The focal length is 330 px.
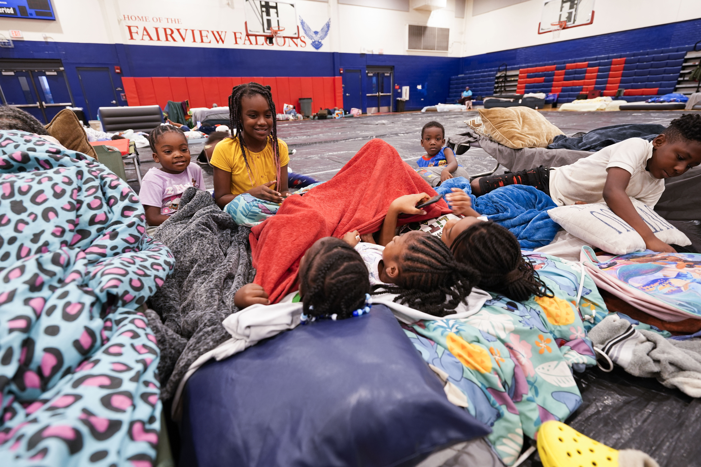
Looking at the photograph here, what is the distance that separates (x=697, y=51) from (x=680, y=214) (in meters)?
11.0

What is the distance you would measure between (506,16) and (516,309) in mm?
16187

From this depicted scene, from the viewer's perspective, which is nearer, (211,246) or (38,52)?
(211,246)

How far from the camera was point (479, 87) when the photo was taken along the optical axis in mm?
14352

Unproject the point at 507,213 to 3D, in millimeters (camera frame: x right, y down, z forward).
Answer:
(938, -118, 1962)

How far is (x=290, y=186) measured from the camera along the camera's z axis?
266cm

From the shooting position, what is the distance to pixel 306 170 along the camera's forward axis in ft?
12.2

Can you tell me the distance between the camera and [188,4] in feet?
31.7

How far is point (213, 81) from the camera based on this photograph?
34.7 ft

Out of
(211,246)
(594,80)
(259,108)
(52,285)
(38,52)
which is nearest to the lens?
(52,285)

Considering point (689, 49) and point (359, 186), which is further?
point (689, 49)

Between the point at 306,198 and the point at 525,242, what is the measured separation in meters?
1.23

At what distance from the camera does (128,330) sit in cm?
75

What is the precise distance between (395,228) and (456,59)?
16.6 m

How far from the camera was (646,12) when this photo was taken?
9680 millimetres

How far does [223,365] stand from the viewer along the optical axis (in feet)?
2.68

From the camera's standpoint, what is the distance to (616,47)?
10469mm

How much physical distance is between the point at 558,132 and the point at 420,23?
13500 millimetres

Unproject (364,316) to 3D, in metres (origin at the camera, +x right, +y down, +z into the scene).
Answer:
(0.04, 0.23, 0.89)

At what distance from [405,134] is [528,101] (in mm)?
6867

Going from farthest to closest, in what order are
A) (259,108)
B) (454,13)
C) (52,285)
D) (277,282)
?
(454,13), (259,108), (277,282), (52,285)

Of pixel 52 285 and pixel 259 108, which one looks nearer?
pixel 52 285

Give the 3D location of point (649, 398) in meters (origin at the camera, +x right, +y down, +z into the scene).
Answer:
(0.91, 0.50, 0.99)
